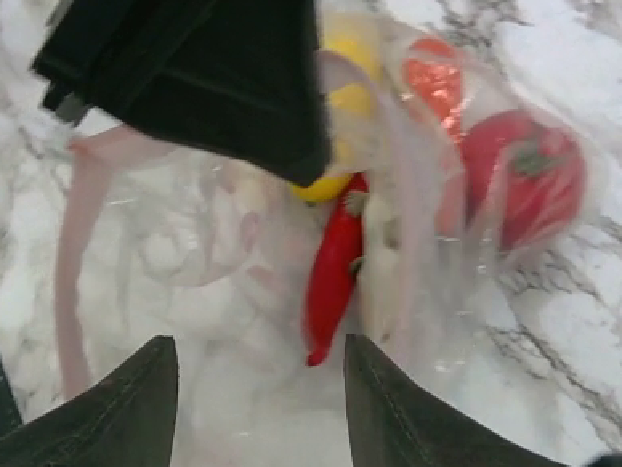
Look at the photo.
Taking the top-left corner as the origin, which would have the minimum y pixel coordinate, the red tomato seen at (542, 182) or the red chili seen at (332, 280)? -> the red tomato
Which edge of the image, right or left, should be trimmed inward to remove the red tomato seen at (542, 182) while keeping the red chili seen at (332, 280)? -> right
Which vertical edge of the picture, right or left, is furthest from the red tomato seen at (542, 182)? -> left
